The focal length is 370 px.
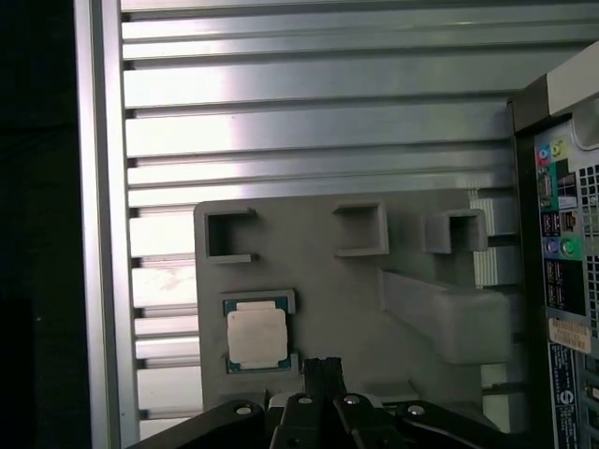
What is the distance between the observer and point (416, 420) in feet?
0.34

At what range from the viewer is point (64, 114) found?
1.10 m

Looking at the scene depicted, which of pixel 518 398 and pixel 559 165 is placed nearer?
pixel 559 165

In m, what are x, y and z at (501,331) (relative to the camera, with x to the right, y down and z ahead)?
(0.082, 0.042, 0.150)

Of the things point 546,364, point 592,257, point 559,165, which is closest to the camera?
point 592,257

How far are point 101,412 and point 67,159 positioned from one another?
104.2cm

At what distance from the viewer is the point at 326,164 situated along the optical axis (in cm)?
29.8

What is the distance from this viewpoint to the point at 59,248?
1.10 m

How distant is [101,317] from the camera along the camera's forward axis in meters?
0.29

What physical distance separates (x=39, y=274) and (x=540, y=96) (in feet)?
4.22

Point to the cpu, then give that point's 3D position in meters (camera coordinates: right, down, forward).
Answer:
(256, 335), at (-0.030, 0.077, 0.270)

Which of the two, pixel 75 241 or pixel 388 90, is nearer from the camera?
pixel 388 90

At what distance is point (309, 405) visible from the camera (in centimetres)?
11.2

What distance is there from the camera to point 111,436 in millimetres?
286

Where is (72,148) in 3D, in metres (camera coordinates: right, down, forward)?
(-0.678, -0.244, 1.104)

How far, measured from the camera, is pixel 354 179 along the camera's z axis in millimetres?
298

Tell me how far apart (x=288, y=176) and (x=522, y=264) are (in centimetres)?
19.3

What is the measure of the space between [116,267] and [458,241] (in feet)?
0.87
